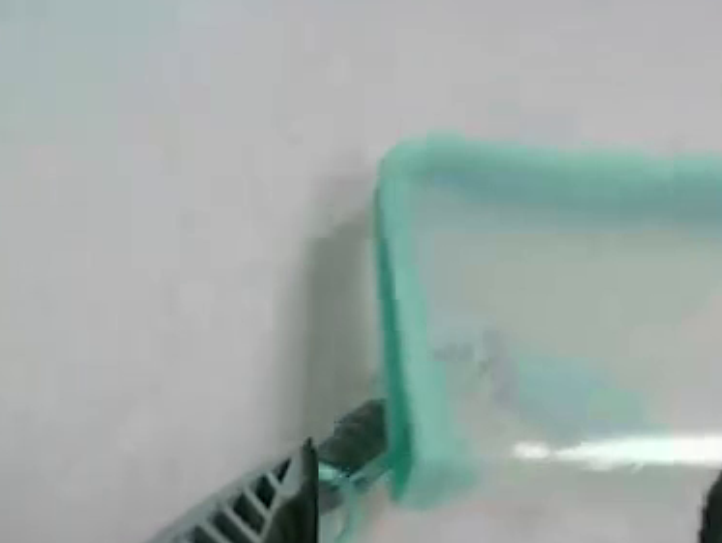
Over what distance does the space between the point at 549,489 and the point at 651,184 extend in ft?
0.427

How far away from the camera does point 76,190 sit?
0.292 m

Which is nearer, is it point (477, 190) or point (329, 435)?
point (329, 435)

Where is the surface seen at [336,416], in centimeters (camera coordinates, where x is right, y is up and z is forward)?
(-0.7, -4.2, 24.9)

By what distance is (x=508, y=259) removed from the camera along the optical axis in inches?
11.48

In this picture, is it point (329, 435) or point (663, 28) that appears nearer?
point (329, 435)

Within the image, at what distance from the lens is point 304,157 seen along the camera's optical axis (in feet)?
1.022

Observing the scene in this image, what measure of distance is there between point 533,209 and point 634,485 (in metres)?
0.105

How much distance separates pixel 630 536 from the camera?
0.770 feet

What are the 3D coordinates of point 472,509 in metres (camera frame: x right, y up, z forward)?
(0.030, -0.065, 0.236)

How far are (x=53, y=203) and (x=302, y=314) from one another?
92 mm

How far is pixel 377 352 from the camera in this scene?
0.865 feet

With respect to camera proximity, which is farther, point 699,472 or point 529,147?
point 529,147

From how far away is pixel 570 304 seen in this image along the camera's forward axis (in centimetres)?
28.2

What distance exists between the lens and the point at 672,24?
0.378m

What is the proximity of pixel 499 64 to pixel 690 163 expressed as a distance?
0.275 feet

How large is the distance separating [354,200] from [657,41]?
0.161 meters

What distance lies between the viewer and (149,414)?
244mm

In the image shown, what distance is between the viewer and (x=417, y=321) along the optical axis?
257 mm

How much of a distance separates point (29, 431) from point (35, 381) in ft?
0.052

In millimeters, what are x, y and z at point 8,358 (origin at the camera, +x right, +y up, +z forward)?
(-101, -25, 251)
